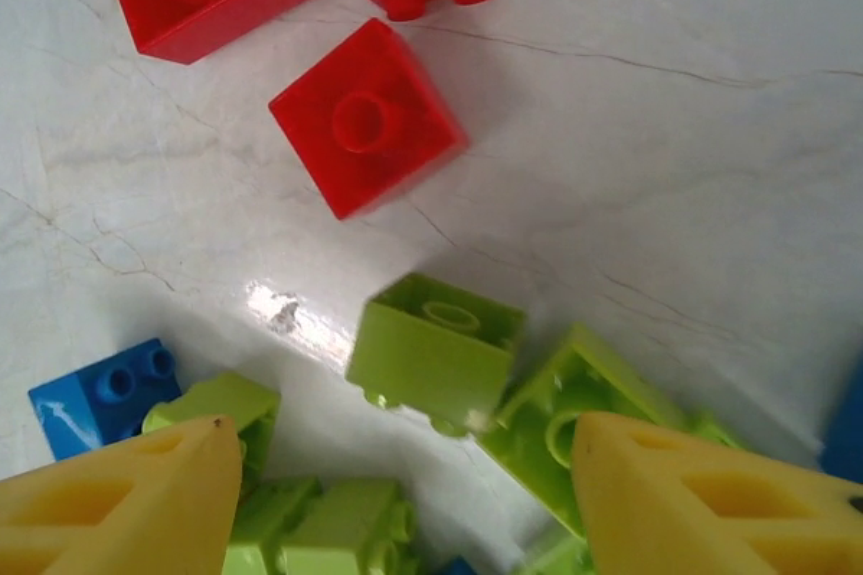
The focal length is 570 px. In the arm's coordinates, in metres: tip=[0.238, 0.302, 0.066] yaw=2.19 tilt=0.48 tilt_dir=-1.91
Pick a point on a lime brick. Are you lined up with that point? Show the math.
Lime brick: at (437, 348)
Going straight down, the gripper lands at: (435, 396)
Error right in the image ≈ 0.001 m
Error up in the image ≈ 0.009 m
Image right, in the arm's axes = (cos(yaw), sin(yaw)) = (cos(2.19), sin(2.19)) = (-0.580, 0.814)
Image up, in the arm's axes = (-sin(yaw), cos(yaw)) = (-0.814, -0.580)
Move = error right · image right + error up · image up = 0.001 · (-0.580, 0.814) + 0.009 · (-0.814, -0.580) = (-0.008, -0.004) m
Target = tip + move = (0.238, 0.302) + (-0.008, -0.004) = (0.230, 0.298) m
Distance to move = √((-0.008)² + (-0.004)²) = 0.009 m
Lined up (within 0.02 m)? 0.009 < 0.02, so yes
